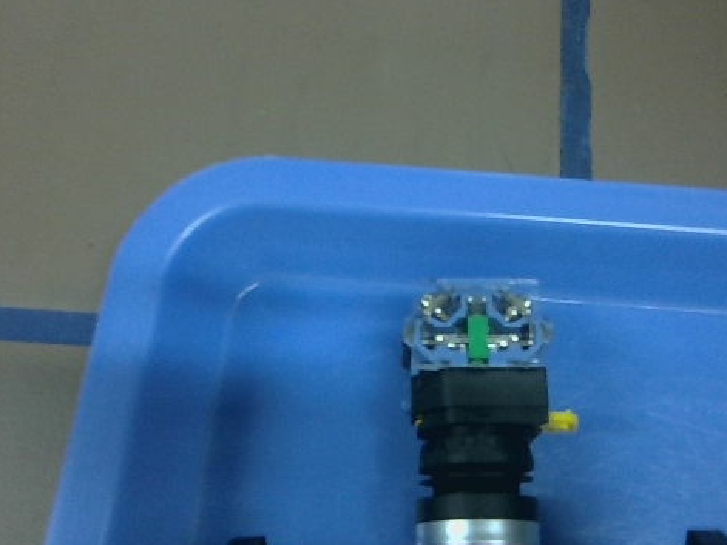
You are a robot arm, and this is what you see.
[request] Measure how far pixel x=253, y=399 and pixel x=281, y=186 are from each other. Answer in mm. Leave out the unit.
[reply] 59
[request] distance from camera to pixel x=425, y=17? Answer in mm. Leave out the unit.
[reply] 245
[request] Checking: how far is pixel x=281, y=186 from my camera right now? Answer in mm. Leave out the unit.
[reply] 191
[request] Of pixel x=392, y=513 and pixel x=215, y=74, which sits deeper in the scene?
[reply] pixel x=215, y=74
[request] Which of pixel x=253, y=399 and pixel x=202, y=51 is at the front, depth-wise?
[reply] pixel x=253, y=399
